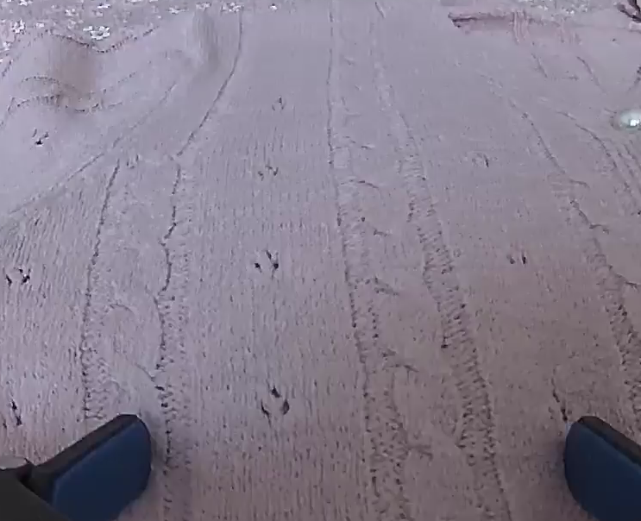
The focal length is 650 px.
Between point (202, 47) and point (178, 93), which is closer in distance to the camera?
point (178, 93)

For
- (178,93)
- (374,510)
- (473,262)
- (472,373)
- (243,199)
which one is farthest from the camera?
(178,93)

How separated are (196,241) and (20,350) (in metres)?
0.062

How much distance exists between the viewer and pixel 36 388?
0.157 metres

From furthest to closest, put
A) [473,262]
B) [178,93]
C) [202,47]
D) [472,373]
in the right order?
[202,47]
[178,93]
[473,262]
[472,373]

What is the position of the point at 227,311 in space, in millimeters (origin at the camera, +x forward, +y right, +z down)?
(170, -25, 13)

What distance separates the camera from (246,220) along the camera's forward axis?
0.647 feet

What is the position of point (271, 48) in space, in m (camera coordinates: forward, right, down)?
(0.297, -0.024, -0.101)

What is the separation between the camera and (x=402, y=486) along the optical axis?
0.424 feet

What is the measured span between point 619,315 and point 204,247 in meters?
0.119

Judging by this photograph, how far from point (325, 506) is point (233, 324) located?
57 millimetres

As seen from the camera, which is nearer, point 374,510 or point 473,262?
point 374,510

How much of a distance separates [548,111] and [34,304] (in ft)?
0.643

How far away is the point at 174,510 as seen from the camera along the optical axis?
0.130m

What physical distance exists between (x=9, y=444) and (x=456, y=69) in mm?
225

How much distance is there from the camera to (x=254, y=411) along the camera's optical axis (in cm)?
14.7

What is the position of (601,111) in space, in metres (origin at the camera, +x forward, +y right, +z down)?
(0.235, 0.111, -0.060)

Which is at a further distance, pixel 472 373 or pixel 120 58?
pixel 120 58

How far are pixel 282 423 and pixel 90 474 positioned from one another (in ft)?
0.163

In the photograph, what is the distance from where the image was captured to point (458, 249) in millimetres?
180

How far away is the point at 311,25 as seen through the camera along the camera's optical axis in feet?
1.037

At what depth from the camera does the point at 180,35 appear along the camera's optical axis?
12.01 inches

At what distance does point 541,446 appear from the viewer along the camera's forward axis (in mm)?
132
